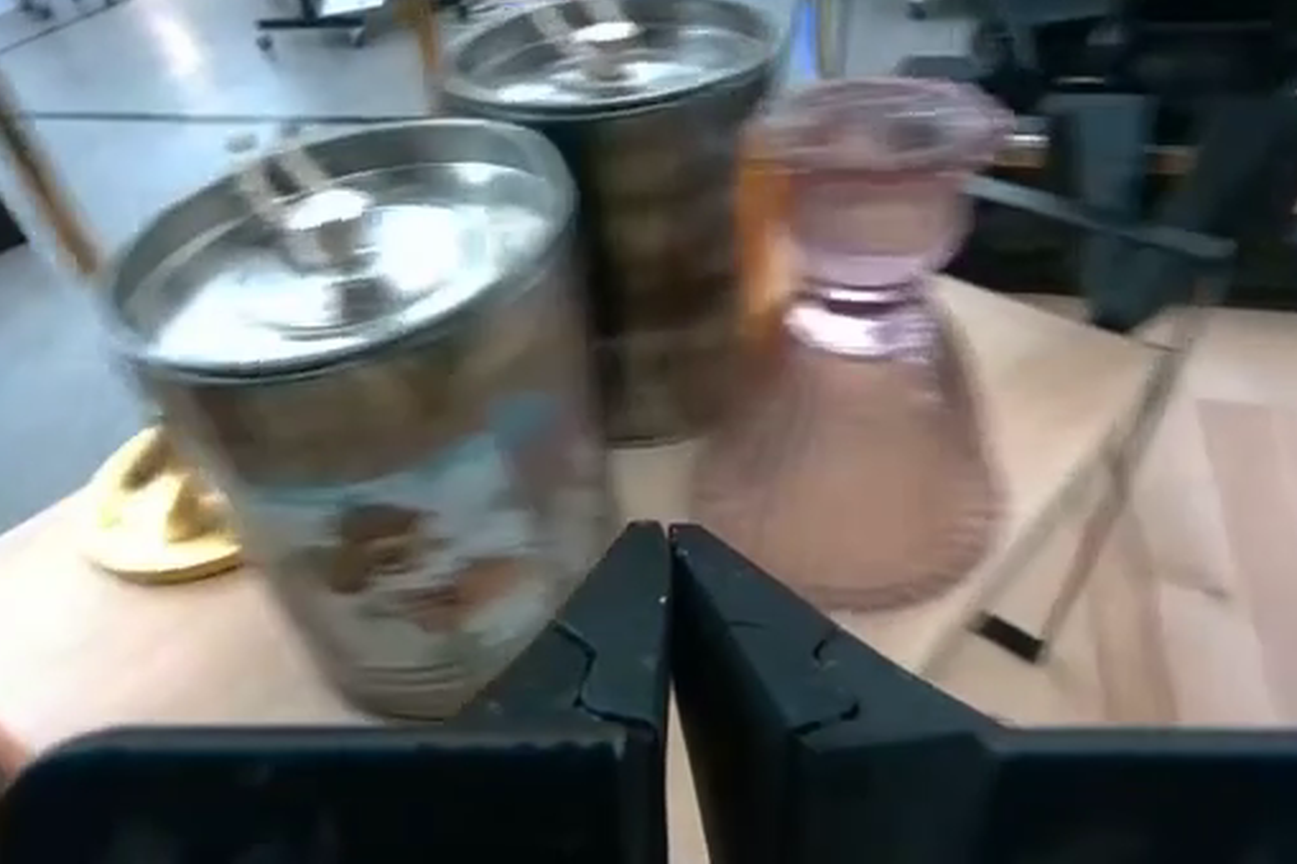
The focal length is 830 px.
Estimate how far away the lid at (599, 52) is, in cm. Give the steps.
True size ≈ 7.1 cm
Opposite edges: (450, 64), (775, 39)
Apparent size = √((775 - 450)² + (64 - 39)²) = 326 px
Depth = focal length × true size / apparent size = 830 × 7.1 / 326 = 18.1 cm
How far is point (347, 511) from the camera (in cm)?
12.8
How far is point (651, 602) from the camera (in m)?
0.080
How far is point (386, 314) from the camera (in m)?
0.118
